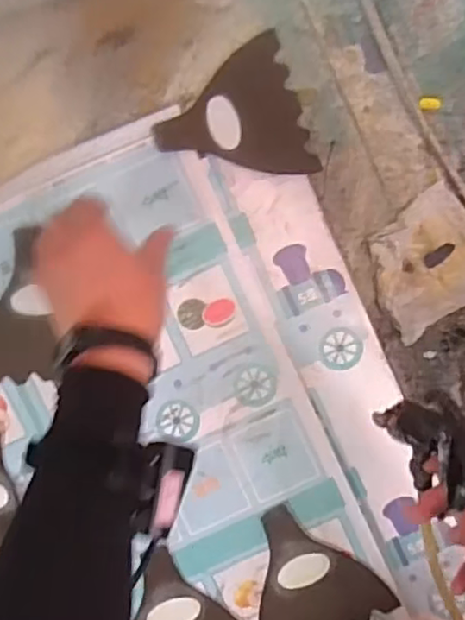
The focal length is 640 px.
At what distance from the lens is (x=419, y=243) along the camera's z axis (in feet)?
1.951

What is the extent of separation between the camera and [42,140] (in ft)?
1.928

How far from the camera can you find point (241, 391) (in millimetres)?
575

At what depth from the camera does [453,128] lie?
58.9cm

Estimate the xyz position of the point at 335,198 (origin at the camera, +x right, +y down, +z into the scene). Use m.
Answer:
(0.093, -0.100, 0.600)

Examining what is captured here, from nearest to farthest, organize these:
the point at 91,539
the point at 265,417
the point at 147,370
1. the point at 91,539
2. the point at 147,370
3. the point at 265,417

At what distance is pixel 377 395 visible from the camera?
58.0 centimetres

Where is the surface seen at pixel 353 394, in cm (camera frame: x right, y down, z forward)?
(11.0, 7.7, 58.1)

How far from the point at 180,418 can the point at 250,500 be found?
0.099m

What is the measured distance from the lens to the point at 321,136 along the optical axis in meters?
0.604

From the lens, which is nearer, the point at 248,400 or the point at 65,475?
the point at 65,475

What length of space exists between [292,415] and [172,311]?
14.3 cm

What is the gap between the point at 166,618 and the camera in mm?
553

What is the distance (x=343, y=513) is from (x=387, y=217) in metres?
0.272

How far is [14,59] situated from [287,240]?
289 millimetres

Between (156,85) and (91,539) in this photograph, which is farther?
(156,85)

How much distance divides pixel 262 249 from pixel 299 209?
0.162ft

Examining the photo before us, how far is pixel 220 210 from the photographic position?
58.7 cm

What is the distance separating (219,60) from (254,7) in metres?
0.057

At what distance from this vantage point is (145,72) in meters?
0.597

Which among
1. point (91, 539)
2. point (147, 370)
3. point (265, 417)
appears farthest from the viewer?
point (265, 417)

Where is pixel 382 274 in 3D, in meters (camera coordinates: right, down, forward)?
(0.136, -0.031, 0.591)

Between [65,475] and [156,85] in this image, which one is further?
[156,85]
